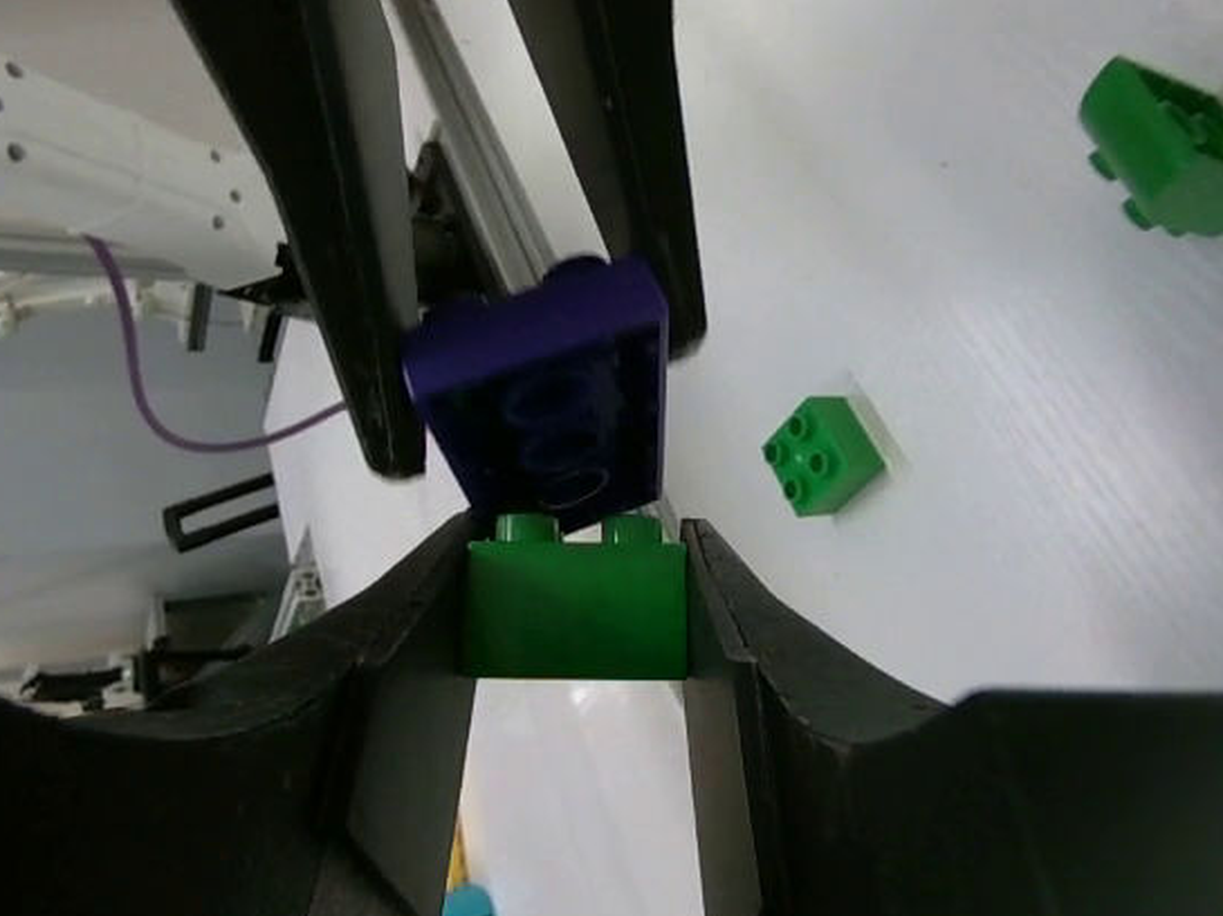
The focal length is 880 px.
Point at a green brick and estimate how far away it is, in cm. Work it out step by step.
Location: (559, 609)
Opposite edges: (573, 544), (573, 676)
Size in the image = 676 - 544 = 132 px
True size ≈ 1.8 cm
Depth = focal length × true size / size in the image = 880 × 1.8 / 132 = 12.0 cm
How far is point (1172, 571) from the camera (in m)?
0.23
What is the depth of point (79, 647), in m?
2.68
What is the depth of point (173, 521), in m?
1.50
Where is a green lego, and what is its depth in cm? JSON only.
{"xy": [1192, 171], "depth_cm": 18.5}
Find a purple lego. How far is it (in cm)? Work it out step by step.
Location: (539, 385)
Opposite edges: (440, 445), (664, 359)
Size in the image = √((664 - 440)² + (445 - 359)²) = 240 px
True size ≈ 3.0 cm
Depth = focal length × true size / size in the image = 880 × 3.0 / 240 = 11.0 cm
